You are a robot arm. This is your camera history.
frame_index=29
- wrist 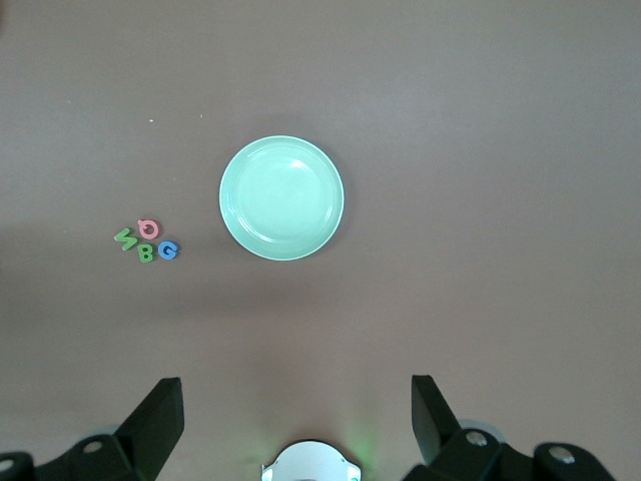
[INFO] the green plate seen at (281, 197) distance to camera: 63.6 centimetres.
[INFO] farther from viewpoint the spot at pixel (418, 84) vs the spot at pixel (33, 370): The spot at pixel (33, 370).
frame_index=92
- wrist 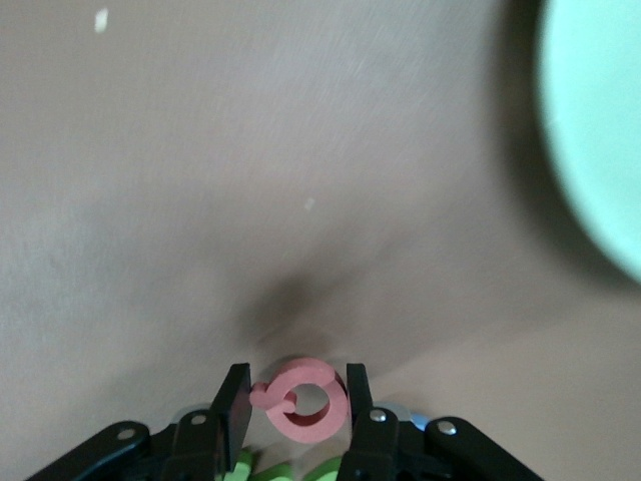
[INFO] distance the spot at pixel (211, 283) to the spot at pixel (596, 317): 16.9 centimetres.
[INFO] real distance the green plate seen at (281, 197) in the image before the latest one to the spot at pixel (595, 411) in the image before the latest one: 68.3 centimetres.
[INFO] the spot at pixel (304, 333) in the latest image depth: 16.5 centimetres.
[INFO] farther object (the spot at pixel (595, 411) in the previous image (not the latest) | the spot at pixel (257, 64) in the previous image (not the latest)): The spot at pixel (595, 411) in the previous image (not the latest).
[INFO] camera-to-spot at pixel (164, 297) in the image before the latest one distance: 67.7 centimetres.
